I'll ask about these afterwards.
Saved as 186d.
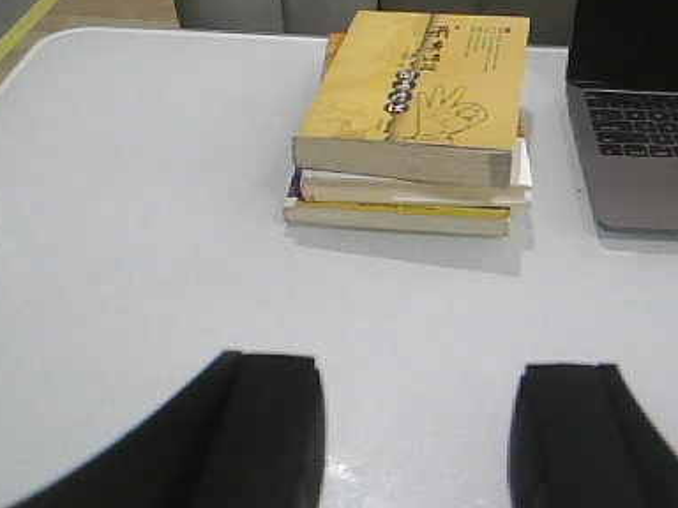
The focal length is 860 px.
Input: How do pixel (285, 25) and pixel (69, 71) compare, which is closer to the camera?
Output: Pixel (69, 71) is nearer.
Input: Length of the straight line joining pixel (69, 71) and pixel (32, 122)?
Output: That's roughly 3.4 inches.
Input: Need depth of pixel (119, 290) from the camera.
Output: That's 21.6 inches.
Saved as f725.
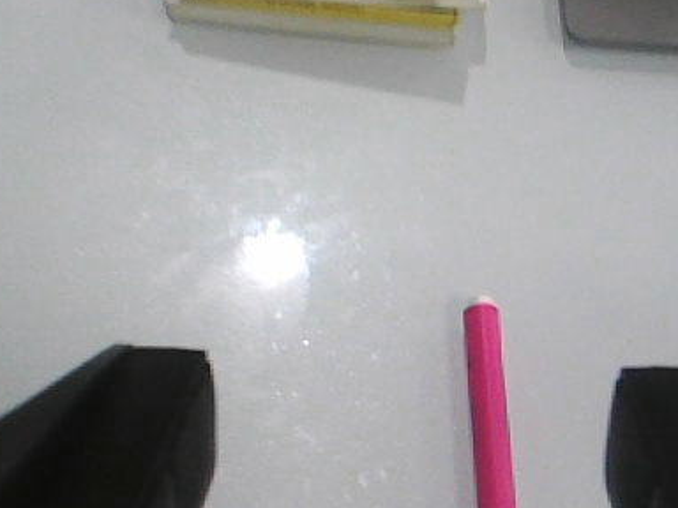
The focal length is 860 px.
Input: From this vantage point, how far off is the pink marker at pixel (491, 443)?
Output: The depth is 13.6 inches.
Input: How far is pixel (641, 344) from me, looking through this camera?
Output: Looks like 15.1 inches.
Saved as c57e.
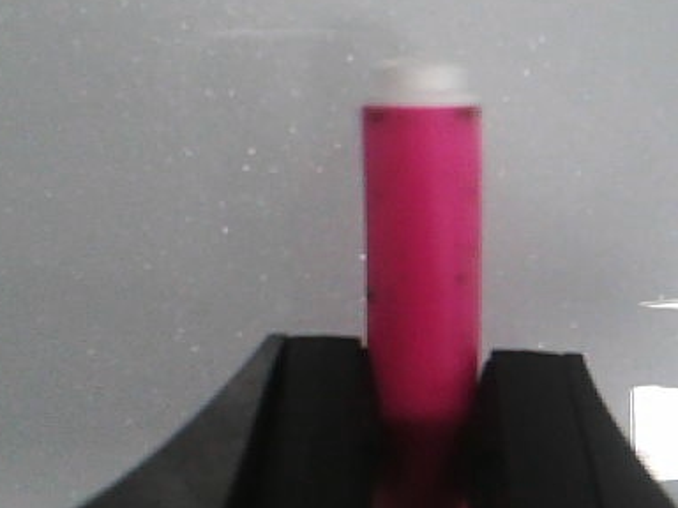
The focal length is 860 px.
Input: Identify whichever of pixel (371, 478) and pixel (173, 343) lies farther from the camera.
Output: Pixel (173, 343) is the farther one.
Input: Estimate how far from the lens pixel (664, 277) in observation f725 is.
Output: Pixel (664, 277) in observation f725 sits about 15.7 inches away.
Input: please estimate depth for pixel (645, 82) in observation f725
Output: 17.9 inches, roughly.
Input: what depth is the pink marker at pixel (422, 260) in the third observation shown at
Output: Roughly 4.0 inches from the viewpoint.
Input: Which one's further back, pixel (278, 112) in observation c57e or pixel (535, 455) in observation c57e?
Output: My answer is pixel (278, 112) in observation c57e.
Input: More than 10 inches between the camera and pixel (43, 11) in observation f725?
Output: Yes
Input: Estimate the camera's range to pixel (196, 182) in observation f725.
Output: Approximately 16.5 inches.
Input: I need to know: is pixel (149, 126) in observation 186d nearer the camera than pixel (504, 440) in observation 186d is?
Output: No
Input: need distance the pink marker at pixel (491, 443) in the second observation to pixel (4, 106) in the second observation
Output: Approximately 11.1 inches.
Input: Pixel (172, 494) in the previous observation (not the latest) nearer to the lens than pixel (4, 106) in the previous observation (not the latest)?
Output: Yes
